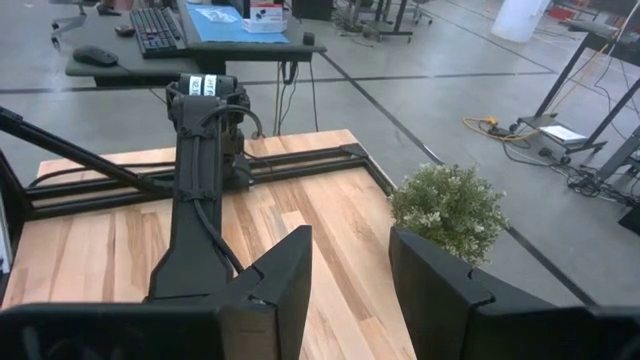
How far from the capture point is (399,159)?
2429 millimetres

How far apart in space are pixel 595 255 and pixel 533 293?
0.66m

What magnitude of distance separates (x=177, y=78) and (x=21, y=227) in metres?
0.61

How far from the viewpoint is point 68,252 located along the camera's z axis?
551 millimetres

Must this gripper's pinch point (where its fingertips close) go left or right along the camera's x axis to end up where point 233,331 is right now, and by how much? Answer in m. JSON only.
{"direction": "left", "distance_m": 0.021}

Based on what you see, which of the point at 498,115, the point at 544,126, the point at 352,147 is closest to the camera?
the point at 352,147

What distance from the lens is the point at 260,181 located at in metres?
0.76

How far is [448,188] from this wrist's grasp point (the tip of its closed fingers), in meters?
0.45

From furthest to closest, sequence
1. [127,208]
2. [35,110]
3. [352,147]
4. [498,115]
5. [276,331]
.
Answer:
[498,115]
[35,110]
[352,147]
[127,208]
[276,331]

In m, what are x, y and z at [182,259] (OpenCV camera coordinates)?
(-0.117, 0.065, 0.272)

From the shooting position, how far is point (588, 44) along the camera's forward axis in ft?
7.81

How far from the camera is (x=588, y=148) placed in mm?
2812

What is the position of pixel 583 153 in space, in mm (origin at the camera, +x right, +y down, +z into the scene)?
(2369, -256, 2887)

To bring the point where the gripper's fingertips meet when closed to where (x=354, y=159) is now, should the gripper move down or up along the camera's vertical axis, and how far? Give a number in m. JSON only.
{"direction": "up", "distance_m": 0.078}

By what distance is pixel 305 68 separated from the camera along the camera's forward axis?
3490mm

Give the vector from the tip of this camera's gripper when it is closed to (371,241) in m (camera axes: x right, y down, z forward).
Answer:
(0.095, 0.107, 0.570)

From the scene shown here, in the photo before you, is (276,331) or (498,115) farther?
(498,115)

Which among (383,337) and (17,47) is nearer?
(383,337)

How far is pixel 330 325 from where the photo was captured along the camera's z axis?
52.7 cm

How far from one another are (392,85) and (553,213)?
1.95 metres

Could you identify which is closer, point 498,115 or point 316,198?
point 316,198

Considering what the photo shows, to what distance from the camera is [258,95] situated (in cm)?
275.0

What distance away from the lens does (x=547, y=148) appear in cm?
284.5

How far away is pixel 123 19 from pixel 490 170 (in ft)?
8.25

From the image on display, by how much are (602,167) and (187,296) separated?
330.9 cm

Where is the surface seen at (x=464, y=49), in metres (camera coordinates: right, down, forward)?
(2.131, -1.964, 4.770)

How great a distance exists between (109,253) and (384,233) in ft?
1.73
